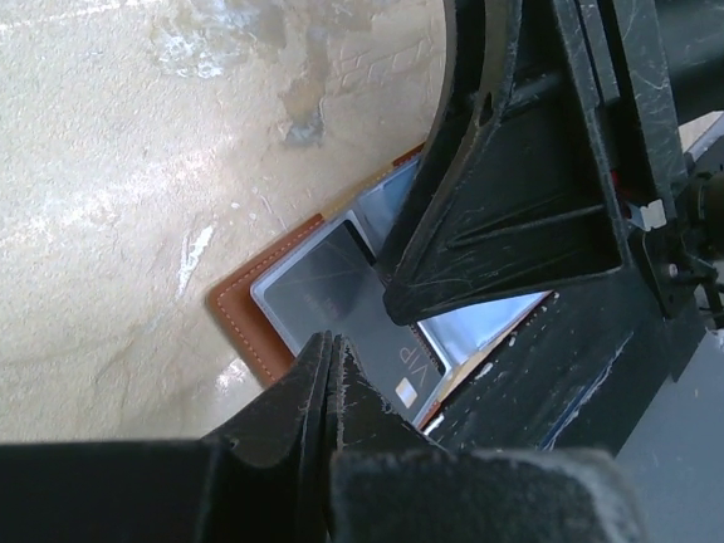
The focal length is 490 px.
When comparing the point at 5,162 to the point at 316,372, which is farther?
the point at 5,162

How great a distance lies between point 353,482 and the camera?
32mm

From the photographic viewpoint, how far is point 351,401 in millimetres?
93

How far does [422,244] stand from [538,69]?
62 mm

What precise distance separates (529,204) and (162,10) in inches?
5.70

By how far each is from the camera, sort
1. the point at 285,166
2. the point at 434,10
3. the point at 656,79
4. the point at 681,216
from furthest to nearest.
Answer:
the point at 681,216, the point at 434,10, the point at 285,166, the point at 656,79

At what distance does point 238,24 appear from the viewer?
0.187 metres

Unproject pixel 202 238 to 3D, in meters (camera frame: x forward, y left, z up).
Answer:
(0.176, 0.057, 0.012)

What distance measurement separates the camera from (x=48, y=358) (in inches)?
5.81

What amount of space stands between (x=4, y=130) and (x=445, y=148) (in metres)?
0.149

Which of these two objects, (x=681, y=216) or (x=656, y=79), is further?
(x=681, y=216)

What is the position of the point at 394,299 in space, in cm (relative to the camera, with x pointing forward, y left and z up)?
(17.4, -1.1, -1.0)

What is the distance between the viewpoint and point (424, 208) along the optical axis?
0.202 m

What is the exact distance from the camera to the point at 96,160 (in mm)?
158

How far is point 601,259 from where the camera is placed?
0.511 ft

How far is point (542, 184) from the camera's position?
0.503ft

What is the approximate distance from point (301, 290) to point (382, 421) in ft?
0.368

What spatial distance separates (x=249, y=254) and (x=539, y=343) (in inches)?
6.89

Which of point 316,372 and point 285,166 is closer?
point 316,372

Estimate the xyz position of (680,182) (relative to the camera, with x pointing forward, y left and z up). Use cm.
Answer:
(14.5, -9.5, 2.6)

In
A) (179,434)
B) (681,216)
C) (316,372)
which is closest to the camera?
(316,372)

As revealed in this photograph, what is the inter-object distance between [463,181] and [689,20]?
7.6cm

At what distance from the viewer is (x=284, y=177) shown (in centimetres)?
19.5
